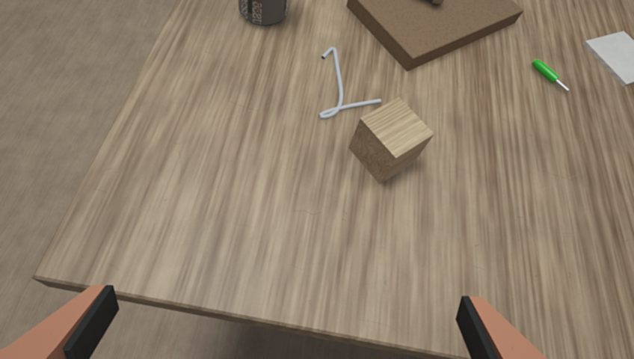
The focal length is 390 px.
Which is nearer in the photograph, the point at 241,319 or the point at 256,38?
the point at 241,319

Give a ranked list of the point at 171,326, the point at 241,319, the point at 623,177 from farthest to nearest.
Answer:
the point at 171,326, the point at 623,177, the point at 241,319

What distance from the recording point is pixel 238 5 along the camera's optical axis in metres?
0.415

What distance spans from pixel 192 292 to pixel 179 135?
0.450ft

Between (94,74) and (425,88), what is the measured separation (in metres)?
1.149

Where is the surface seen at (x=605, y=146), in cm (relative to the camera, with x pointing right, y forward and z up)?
(30.4, 41.2, 3.4)

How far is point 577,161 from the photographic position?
1.300ft

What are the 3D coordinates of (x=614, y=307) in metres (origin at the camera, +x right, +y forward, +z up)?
(0.248, 0.326, -0.106)

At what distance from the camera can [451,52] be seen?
17.56 inches

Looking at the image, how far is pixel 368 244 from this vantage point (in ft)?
1.047

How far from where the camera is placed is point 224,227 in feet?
1.010

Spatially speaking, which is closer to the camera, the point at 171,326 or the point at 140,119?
the point at 140,119

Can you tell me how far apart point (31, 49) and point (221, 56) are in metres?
1.175

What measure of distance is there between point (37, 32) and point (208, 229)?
1.343 metres

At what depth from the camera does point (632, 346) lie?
1.023ft

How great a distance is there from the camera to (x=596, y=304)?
1.066ft

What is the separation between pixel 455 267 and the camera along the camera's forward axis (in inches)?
12.65
